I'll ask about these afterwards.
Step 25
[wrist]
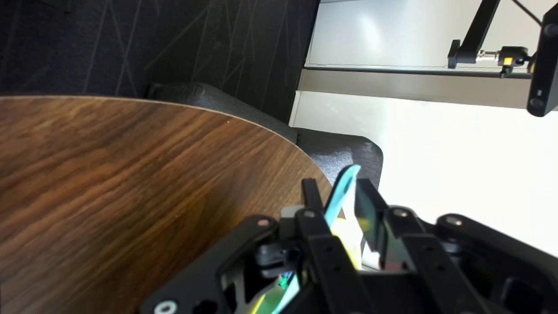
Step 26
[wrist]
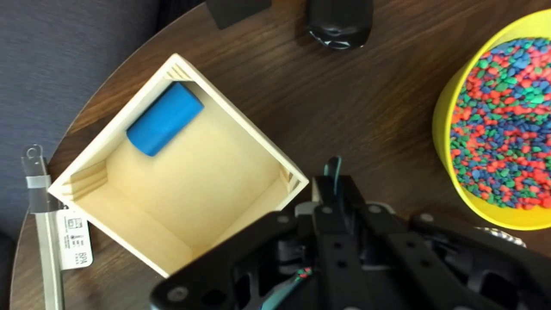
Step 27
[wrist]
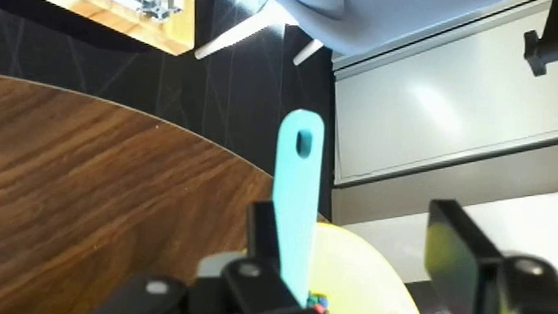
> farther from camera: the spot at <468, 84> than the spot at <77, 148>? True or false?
True
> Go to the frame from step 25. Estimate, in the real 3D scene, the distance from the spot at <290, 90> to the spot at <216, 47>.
They're about 0.65 metres apart.
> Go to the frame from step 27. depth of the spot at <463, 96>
The camera is 2.14 metres from the spot at <463, 96>.
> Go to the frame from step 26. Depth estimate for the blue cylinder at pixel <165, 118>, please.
Roughly 0.27 metres.
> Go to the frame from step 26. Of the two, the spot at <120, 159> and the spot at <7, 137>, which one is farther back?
The more distant is the spot at <7, 137>.
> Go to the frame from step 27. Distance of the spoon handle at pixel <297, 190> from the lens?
0.22 metres.
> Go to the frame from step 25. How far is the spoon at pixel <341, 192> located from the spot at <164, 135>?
Close to 0.09 metres.
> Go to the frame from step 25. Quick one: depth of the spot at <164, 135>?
Approximately 0.16 metres.
